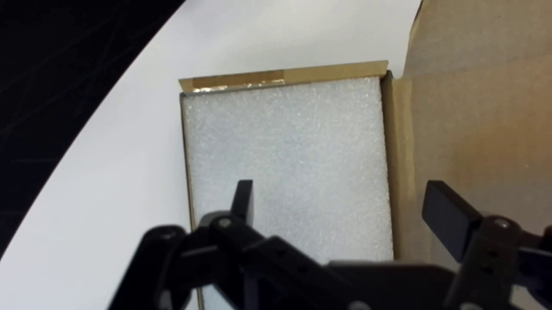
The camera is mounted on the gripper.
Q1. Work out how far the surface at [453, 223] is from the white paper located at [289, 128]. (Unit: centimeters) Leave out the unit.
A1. 10.0

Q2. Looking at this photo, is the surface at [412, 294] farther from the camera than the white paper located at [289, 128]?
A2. no

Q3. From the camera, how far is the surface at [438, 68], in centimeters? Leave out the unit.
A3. 19.0

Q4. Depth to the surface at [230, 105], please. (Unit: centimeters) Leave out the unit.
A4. 19.3

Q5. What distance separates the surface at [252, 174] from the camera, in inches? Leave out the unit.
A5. 7.7

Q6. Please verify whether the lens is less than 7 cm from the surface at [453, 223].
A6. no

